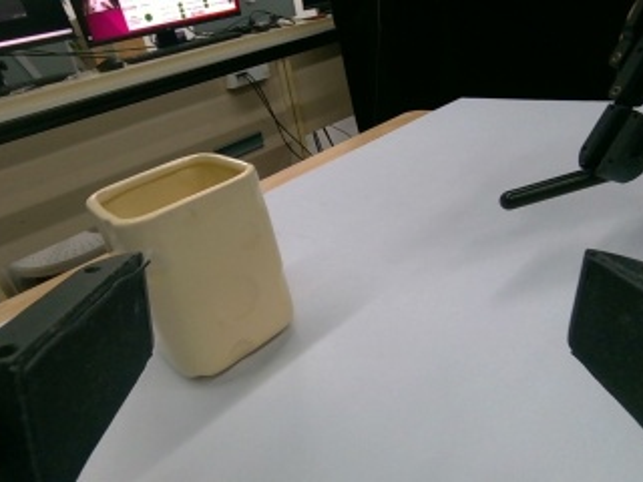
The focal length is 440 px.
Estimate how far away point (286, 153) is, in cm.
182.1
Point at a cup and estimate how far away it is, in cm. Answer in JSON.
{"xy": [185, 215], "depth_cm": 21.2}
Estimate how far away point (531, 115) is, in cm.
55.2
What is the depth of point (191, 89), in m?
1.485
